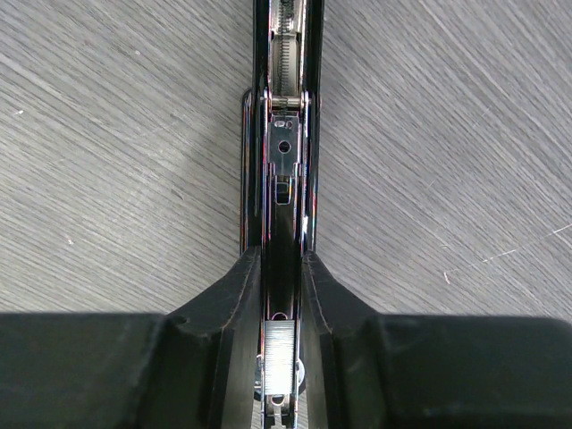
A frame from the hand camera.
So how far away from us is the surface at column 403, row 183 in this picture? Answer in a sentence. The surface at column 403, row 183 sits 16.9 centimeters from the camera.
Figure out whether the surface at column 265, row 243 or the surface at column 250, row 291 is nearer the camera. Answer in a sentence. When the surface at column 250, row 291 and the surface at column 265, row 243 are compared by distance to the camera, the closer is the surface at column 250, row 291.
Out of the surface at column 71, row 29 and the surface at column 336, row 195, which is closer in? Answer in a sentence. Comparing how far the surface at column 71, row 29 and the surface at column 336, row 195 are from the camera, the nearer is the surface at column 71, row 29.
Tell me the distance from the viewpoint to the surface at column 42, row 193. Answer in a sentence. Looking through the camera, the surface at column 42, row 193 is about 14.0 centimeters away.
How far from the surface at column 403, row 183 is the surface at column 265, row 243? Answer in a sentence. The distance separating the surface at column 265, row 243 and the surface at column 403, row 183 is roughly 7.6 centimeters.
